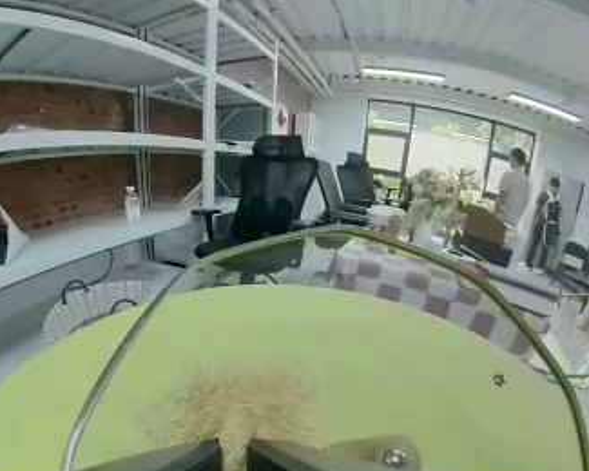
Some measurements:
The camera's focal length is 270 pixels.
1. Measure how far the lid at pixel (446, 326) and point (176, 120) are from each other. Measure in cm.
about 243.2 centimeters
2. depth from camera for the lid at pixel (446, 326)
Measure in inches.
about 14.0 inches
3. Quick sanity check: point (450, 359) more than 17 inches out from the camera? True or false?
false
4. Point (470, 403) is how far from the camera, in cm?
about 21.8 centimeters
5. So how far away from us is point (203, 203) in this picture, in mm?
about 1712 millimeters
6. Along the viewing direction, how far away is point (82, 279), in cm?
about 136.0 centimeters
